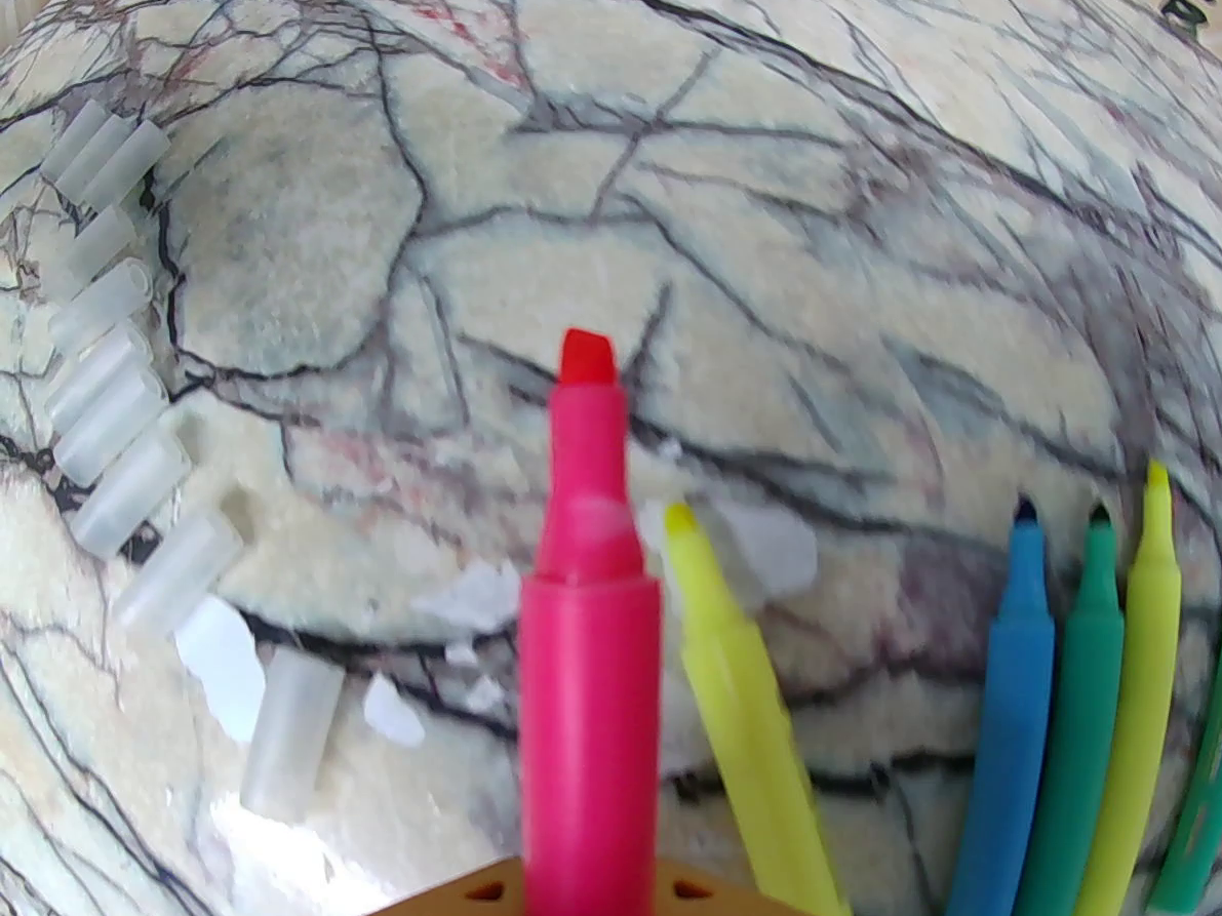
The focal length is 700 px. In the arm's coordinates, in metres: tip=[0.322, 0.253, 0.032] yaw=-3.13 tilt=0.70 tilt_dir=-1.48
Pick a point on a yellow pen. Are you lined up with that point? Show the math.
Yellow pen: pixel (737, 698)
Where the gripper would land if lowered straight down: (606, 834)
Offset right in the picture ≈ 0.022 m
Offset up in the picture ≈ 0.018 m
Picture right, in the arm's axes = (cos(yaw), sin(yaw)) = (cos(-3.13), sin(-3.13)) = (-1.000, -0.012)
Picture up, in the arm's axes = (-sin(yaw), cos(yaw)) = (0.012, -1.000)
Move = offset right × picture right + offset up × picture up = 0.022 × (-1.000, -0.012) + 0.018 × (0.012, -1.000) = (-0.022, -0.018) m
New position = tip + move = (0.322, 0.253) + (-0.022, -0.018) = (0.300, 0.235) m
Distance to move = √((-0.022)² + (-0.018)²) = 0.028 m
Lined up (within 0.02 m)? 0.028 ≥ 0.02, so no
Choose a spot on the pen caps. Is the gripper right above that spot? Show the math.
Pen caps: pixel (107, 444)
Where the gripper would land if lowered straight down: (606, 834)
Offset right in the picture ≈ -0.130 m
Offset up in the picture ≈ 0.073 m
Picture right, in the arm's axes = (cos(yaw), sin(yaw)) = (cos(-3.13), sin(-3.13)) = (-1.000, -0.012)
Picture up, in the arm's axes = (-sin(yaw), cos(yaw)) = (0.012, -1.000)
Move = offset right × picture right + offset up × picture up = -0.130 × (-1.000, -0.012) + 0.073 × (0.012, -1.000) = (0.131, -0.071) m
New position = tip + move = (0.322, 0.253) + (0.131, -0.071) = (0.453, 0.182) m
Distance to move = √(0.131² + (-0.071)²) = 0.149 m
Lined up (within 0.02 m)? 0.149 ≥ 0.02, so no
